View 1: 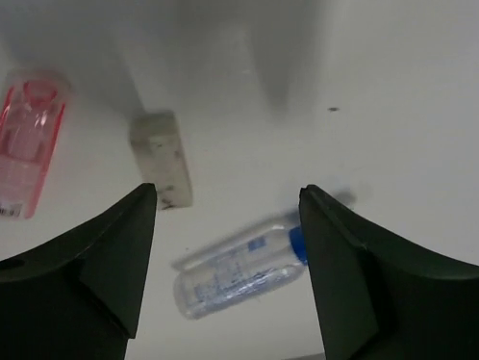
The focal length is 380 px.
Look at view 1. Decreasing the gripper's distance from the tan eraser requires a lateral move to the left.
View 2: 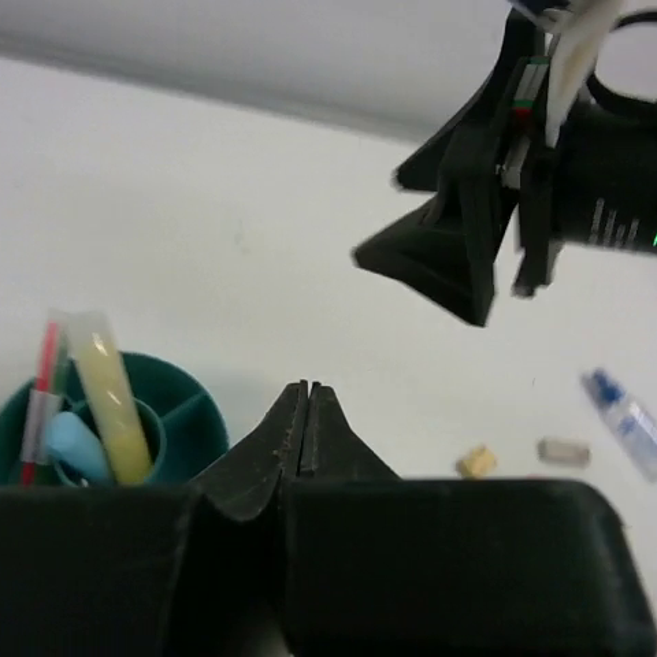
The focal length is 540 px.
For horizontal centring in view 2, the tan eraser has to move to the left.
